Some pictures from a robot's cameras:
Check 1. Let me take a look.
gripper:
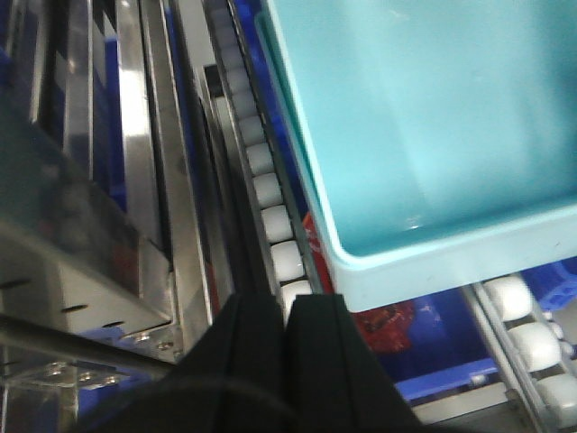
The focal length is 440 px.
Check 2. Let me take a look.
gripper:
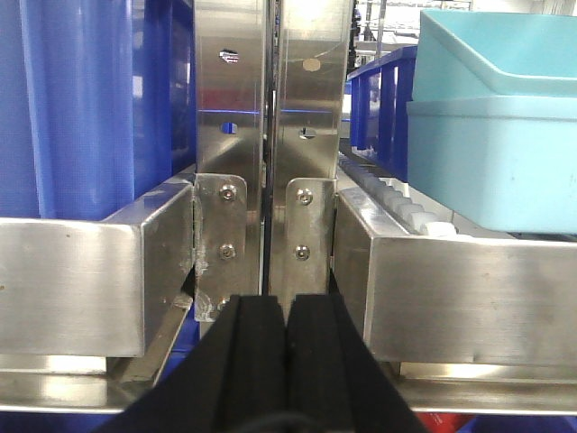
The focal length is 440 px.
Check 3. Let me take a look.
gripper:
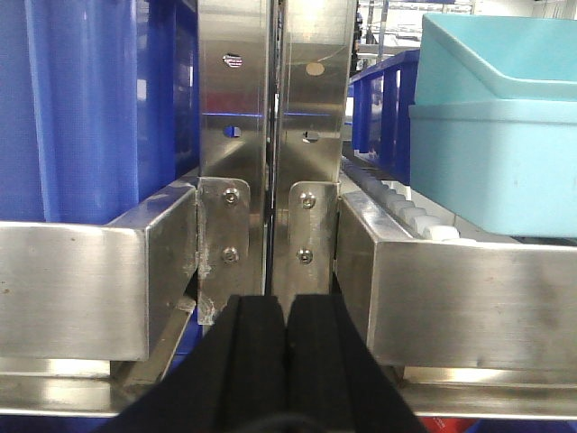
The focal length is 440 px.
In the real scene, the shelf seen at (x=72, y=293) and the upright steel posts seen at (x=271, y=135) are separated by 17 centimeters, point to point.
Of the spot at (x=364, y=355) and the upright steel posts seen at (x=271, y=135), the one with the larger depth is the upright steel posts seen at (x=271, y=135).
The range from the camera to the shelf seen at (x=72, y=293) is 21 centimeters.
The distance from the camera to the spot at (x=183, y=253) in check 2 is 32 centimeters.
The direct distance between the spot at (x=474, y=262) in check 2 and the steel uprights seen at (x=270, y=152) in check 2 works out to 16 centimeters.
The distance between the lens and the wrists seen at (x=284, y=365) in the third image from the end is 8 centimeters.
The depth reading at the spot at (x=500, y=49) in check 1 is 35 centimeters.
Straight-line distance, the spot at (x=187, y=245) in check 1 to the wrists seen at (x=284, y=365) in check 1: 27 centimeters.
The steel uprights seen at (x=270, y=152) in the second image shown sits 33 centimeters from the camera.
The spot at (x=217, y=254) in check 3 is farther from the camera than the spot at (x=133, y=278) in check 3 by 13 centimeters.
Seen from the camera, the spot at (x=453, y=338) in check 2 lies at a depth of 23 centimeters.
